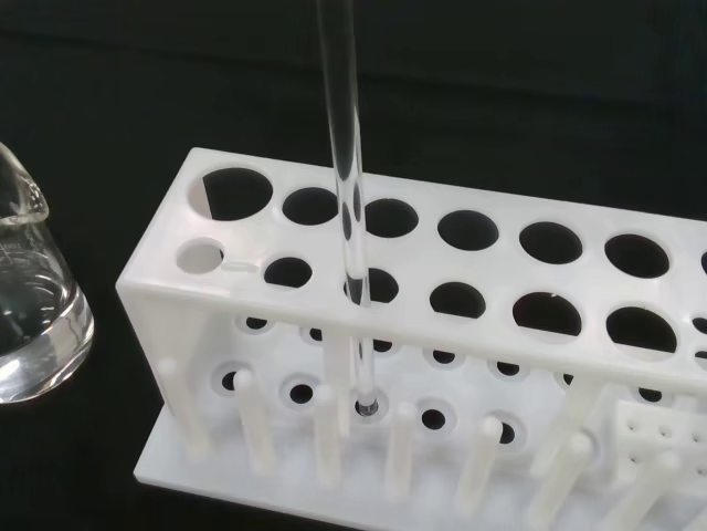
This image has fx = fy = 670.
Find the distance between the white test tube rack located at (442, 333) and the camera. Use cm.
20.9

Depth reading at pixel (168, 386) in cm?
22.9

